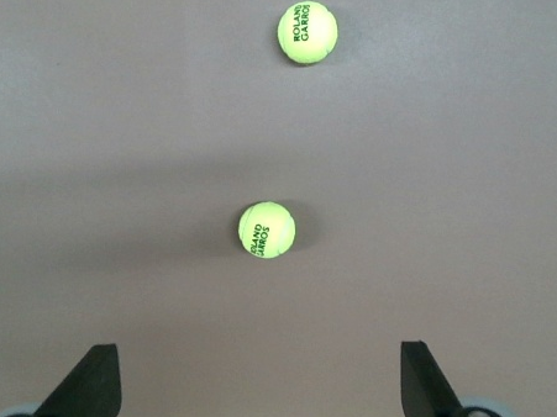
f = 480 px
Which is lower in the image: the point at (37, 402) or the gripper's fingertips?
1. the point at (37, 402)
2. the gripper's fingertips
1
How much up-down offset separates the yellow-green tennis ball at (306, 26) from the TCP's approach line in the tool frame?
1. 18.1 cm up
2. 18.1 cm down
1
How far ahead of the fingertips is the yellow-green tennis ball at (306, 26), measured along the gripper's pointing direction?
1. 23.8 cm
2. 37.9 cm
2
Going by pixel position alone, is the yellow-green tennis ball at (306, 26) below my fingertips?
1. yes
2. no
2
